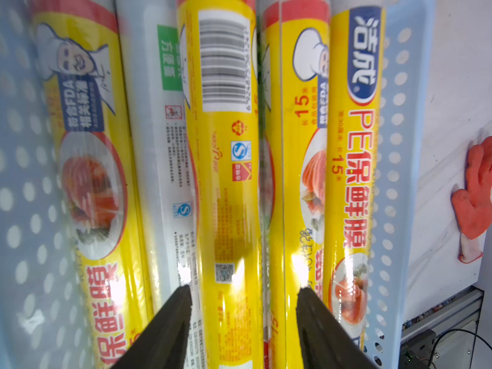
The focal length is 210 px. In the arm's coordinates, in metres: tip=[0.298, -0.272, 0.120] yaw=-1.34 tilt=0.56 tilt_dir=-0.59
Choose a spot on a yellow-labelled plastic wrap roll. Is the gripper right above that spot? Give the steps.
Yellow-labelled plastic wrap roll: at (216, 23)
Where the gripper would land: (234, 280)
Gap right in the picture ≈ -0.008 m
Gap up in the picture ≈ 0.118 m
Picture right, in the arm's axes = (cos(yaw), sin(yaw)) = (cos(-1.34), sin(-1.34)) = (0.229, -0.973)
Picture up, in the arm's axes = (-sin(yaw), cos(yaw)) = (0.973, 0.229)
Move = gap right * picture right + gap up * picture up = -0.008 * (0.229, -0.973) + 0.118 * (0.973, 0.229) = (0.113, 0.035) m
Goal = tip + move = (0.298, -0.272) + (0.113, 0.035) = (0.411, -0.237) m
Distance to move = sqrt(0.113^2 + 0.035^2) = 0.118 m
Lined up (within 0.02 m)? 0.118 >= 0.02, so no
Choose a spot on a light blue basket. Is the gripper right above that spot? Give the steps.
Light blue basket: at (410, 14)
Where the gripper would land: (234, 280)
Gap right in the picture ≈ 0.145 m
Gap up in the picture ≈ 0.161 m
Picture right, in the arm's axes = (cos(yaw), sin(yaw)) = (cos(-1.34), sin(-1.34)) = (0.229, -0.973)
Picture up, in the arm's axes = (-sin(yaw), cos(yaw)) = (0.973, 0.229)
Move = gap right * picture right + gap up * picture up = 0.145 * (0.229, -0.973) + 0.161 * (0.973, 0.229) = (0.190, -0.104) m
Goal = tip + move = (0.298, -0.272) + (0.190, -0.104) = (0.488, -0.376) m
Distance to move = sqrt(0.190^2 + (-0.104)^2) = 0.217 m
Lined up (within 0.02 m)? 0.217 >= 0.02, so no
